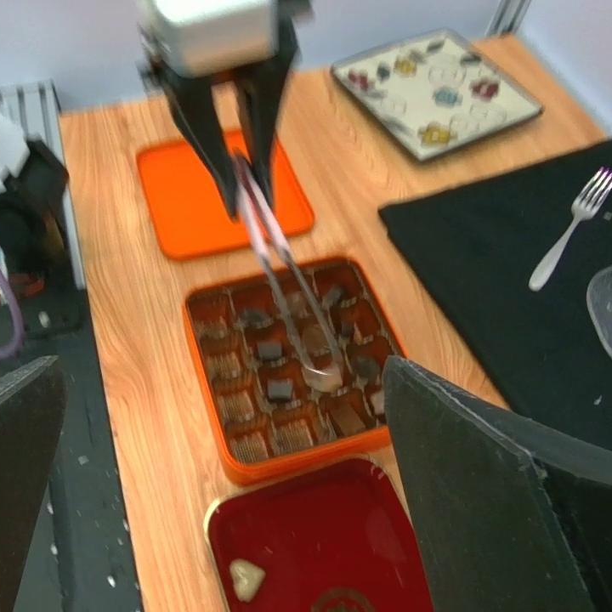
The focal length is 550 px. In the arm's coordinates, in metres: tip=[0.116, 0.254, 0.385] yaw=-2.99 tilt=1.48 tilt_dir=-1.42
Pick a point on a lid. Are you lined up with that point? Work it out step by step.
Lid: at (317, 528)
Spot straight below the gripper: (221, 573)
Error right in the image ≈ 0.082 m
Error up in the image ≈ 0.036 m
Image right, in the arm's axes = (cos(yaw), sin(yaw)) = (cos(-2.99), sin(-2.99)) = (-0.989, -0.151)
Image up, in the arm's axes = (-sin(yaw), cos(yaw)) = (0.151, -0.989)
Move = error right × image right + error up × image up = 0.082 × (-0.989, -0.151) + 0.036 × (0.151, -0.989) = (-0.076, -0.048) m
New position = tip + move = (0.116, 0.254) + (-0.076, -0.048) = (0.040, 0.206) m
Distance to move = √((-0.076)² + (-0.048)²) = 0.090 m
Lined up (within 0.02 m)? 0.090 ≥ 0.02, so no
